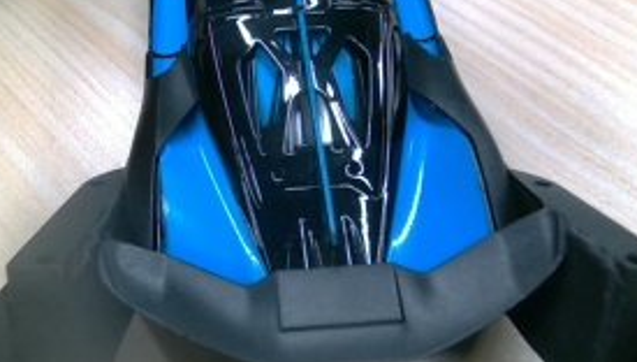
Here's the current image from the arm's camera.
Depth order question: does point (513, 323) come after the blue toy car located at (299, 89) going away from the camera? Yes
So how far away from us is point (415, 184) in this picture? 3.0 inches
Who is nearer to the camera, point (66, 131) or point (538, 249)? Point (538, 249)
